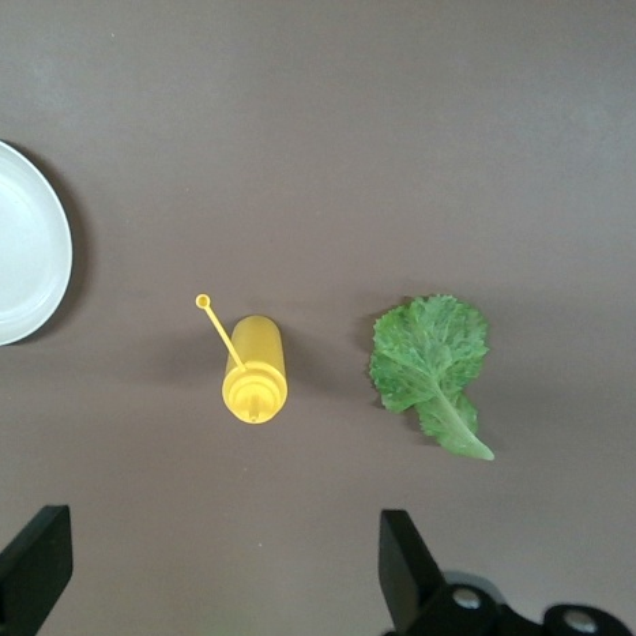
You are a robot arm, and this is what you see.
Input: If this photo were flipped horizontally, which side would the green lettuce leaf be on, right or left?
Output: Left.
Input: When the green lettuce leaf is pulled away from the yellow squeeze bottle at (253, 384), which side of the green lettuce leaf goes last, left or right?
Output: Left.
